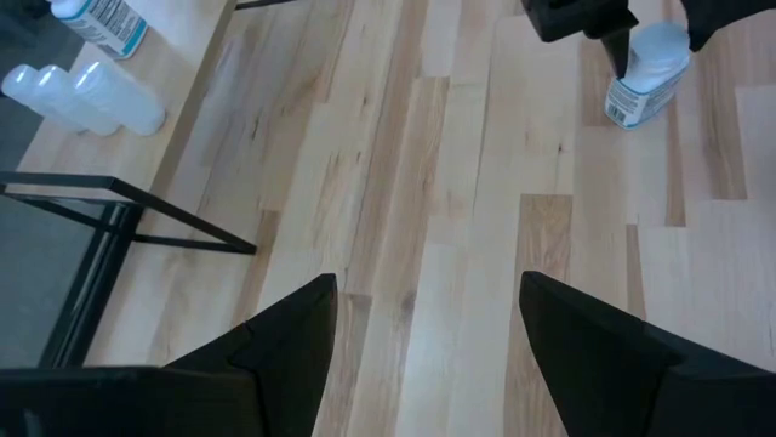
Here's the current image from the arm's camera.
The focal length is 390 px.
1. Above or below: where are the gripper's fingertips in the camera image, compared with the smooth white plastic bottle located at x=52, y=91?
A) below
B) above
A) below
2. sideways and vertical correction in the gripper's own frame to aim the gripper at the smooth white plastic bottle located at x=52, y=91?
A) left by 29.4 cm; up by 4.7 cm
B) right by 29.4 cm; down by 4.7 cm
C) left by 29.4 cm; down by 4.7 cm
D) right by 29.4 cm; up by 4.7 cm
A) left by 29.4 cm; up by 4.7 cm
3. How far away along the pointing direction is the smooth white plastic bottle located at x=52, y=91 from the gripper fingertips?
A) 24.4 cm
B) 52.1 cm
A) 24.4 cm
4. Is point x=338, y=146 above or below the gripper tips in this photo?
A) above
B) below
A) above
